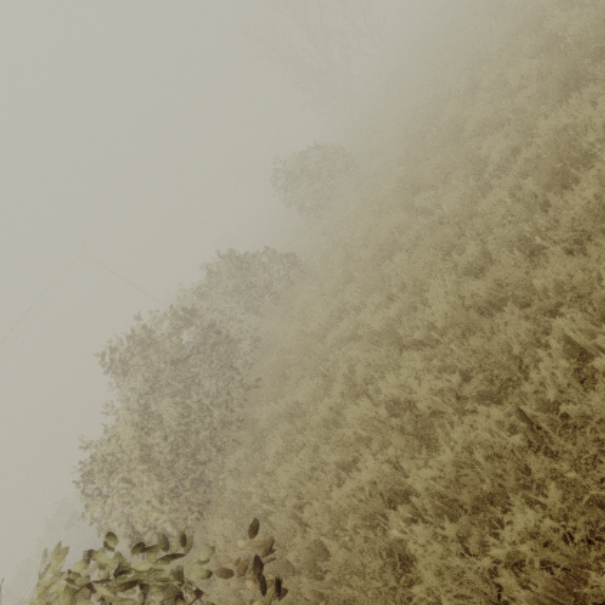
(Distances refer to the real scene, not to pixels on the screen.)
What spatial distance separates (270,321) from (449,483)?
8.81m

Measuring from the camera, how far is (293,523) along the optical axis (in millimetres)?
5947

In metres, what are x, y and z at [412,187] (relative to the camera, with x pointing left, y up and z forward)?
(-2.27, 2.46, 10.39)

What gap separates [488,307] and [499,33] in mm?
9073

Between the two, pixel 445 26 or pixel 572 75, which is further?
pixel 445 26

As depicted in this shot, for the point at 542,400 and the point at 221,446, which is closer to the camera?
the point at 542,400

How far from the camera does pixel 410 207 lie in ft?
32.9

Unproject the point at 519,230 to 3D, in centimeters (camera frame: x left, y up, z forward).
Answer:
(-245, 82, 574)

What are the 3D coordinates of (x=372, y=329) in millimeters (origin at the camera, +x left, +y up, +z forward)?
(-967, -405, 6947)

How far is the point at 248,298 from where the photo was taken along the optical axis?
14115 mm

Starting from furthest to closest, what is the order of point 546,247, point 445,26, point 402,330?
point 445,26 > point 402,330 > point 546,247

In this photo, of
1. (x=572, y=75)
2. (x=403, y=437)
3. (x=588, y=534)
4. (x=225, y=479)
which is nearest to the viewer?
(x=588, y=534)

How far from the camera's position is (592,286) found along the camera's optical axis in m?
4.24

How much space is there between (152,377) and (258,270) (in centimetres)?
479

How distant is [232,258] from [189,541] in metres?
11.3

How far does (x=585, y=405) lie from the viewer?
12.1ft

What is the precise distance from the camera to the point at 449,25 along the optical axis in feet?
59.1

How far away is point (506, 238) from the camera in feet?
19.4

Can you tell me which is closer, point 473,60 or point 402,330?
point 402,330

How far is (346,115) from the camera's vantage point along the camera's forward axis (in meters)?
34.6

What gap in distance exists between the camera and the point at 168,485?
8.52m
